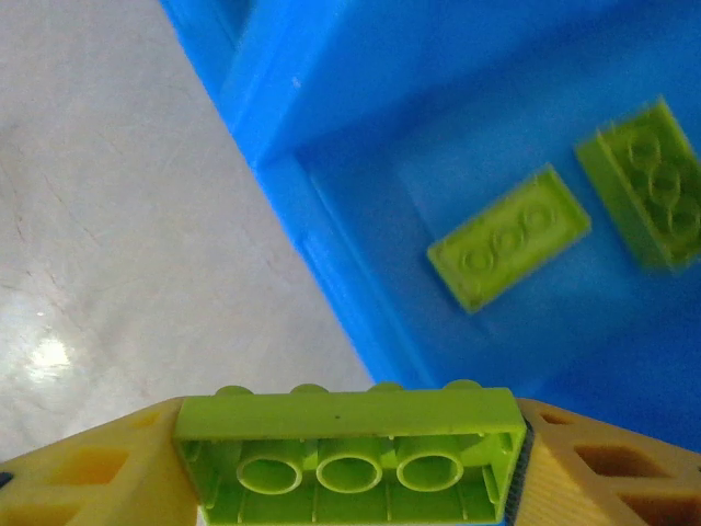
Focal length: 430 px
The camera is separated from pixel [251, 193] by 197 mm.
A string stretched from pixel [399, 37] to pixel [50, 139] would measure 173 mm.
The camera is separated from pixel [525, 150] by 193 mm.
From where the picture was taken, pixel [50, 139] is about 197 mm away.
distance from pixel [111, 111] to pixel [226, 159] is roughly 59 mm
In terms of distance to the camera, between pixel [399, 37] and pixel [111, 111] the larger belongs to pixel [111, 111].
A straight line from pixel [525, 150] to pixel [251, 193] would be 125 mm long.
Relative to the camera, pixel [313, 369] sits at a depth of 192 mm.
